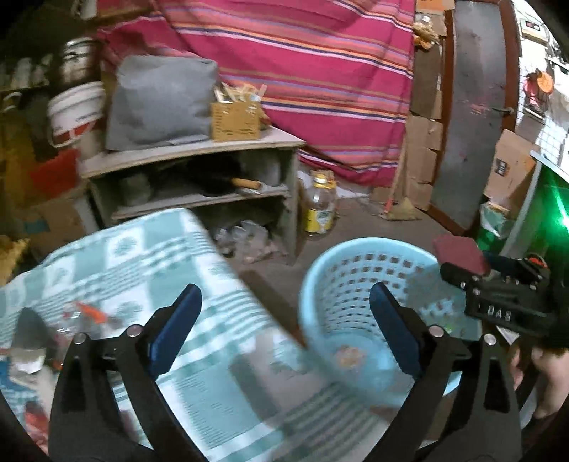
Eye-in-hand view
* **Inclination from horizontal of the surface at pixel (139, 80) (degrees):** 65 deg
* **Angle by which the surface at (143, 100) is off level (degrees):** 86 deg
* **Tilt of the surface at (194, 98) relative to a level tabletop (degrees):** 85 deg
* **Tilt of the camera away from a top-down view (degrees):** 54 deg
